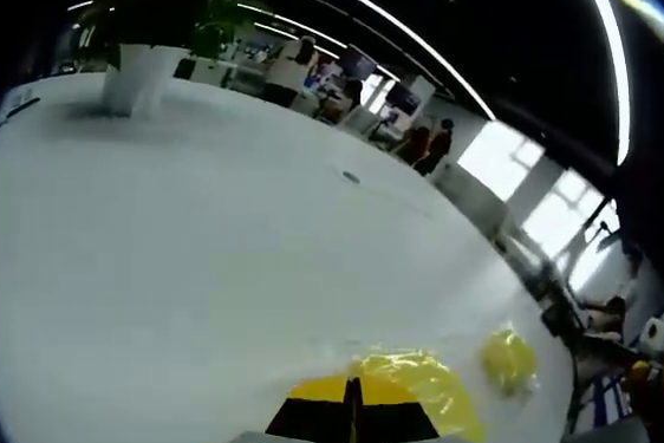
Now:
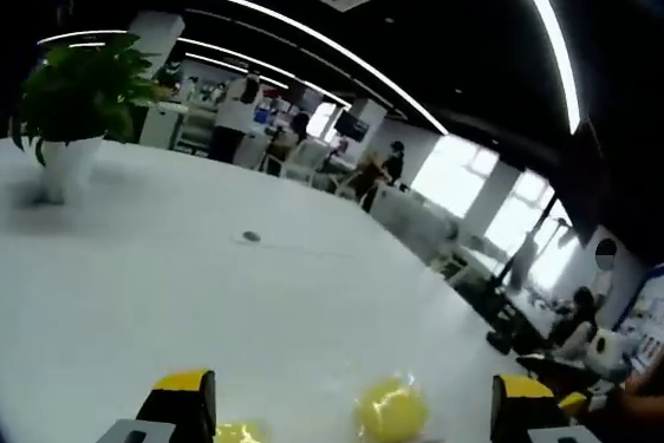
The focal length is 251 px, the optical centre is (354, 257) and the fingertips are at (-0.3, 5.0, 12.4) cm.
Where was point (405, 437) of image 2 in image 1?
[519, 383]
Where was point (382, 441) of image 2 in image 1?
[506, 383]
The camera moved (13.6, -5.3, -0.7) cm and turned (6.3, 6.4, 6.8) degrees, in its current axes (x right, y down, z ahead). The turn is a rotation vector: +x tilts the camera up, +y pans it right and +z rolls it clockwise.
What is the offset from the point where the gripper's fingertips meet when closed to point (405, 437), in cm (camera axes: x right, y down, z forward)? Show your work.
Match in image 1: (519, 383)
Lens distortion: too large to triangulate
Estimated depth ≈ 22.3 cm
Right of the camera ≈ 5.8 cm
Down from the camera ≈ 20.1 cm
Offset = (right, down, depth) − fingertips = (5.8, 20.1, 22.3) − (-0.3, 5.0, 12.4) = (6.1, 15.1, 9.9) cm
Is that point where the fingertips would close? no
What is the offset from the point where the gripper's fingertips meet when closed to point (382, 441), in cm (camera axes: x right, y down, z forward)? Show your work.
Match in image 1: (506, 383)
Lens distortion: too large to triangulate
Estimated depth ≈ 22.8 cm
Right of the camera ≈ 3.2 cm
Down from the camera ≈ 20.9 cm
Offset = (right, down, depth) − fingertips = (3.2, 20.9, 22.8) − (-0.3, 5.0, 12.4) = (3.5, 15.9, 10.4) cm
Is that point where the fingertips would close? no
